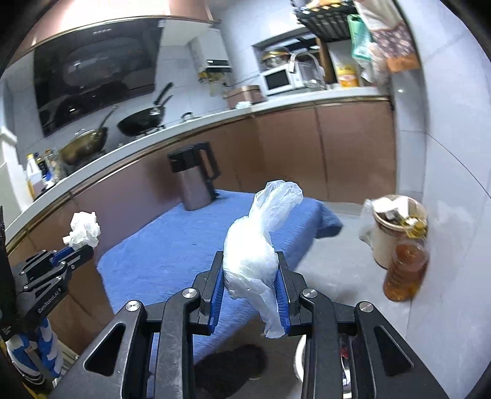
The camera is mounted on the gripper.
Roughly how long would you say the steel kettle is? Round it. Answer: Around 0.24m.
